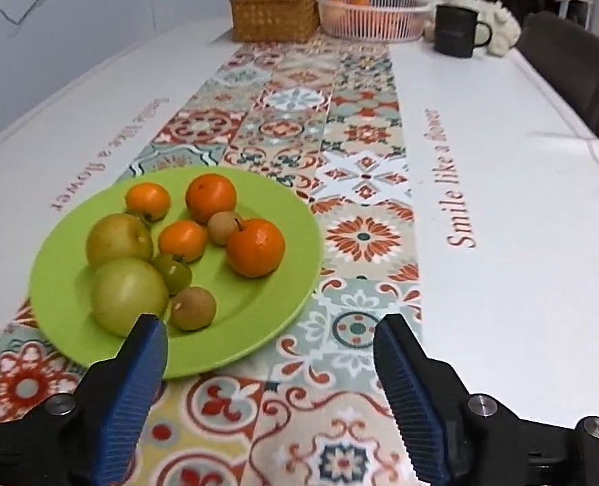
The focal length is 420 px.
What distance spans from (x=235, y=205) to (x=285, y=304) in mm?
108

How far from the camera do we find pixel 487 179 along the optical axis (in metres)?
0.395

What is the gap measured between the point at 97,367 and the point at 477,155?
1.433 feet

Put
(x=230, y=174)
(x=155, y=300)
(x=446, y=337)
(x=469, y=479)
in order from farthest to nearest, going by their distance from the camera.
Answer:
1. (x=230, y=174)
2. (x=446, y=337)
3. (x=155, y=300)
4. (x=469, y=479)

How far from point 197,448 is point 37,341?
14.1 cm

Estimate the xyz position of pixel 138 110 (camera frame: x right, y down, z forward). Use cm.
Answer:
(-22.5, -18.5, 54.2)

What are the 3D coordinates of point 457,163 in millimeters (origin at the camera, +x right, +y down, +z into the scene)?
(167, -81, 418)

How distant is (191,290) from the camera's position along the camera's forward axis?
0.251 m

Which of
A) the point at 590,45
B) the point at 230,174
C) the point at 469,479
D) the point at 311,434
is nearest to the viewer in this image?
the point at 469,479

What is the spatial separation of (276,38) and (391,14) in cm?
23.7

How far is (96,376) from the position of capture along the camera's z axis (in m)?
0.086

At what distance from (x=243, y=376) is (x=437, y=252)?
174 millimetres

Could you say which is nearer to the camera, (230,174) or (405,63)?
(230,174)

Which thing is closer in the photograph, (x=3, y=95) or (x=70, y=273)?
(x=70, y=273)

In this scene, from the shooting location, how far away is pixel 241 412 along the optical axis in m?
0.222

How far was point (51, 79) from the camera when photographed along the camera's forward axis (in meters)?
1.152

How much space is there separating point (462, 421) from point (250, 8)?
834 millimetres

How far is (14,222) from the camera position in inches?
13.79

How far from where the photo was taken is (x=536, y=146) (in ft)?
1.487

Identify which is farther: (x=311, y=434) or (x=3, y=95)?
(x=3, y=95)

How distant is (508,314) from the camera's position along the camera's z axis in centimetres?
26.8

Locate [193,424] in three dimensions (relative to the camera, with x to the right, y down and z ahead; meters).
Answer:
(-0.057, 0.102, 0.214)

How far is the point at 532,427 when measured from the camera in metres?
0.077
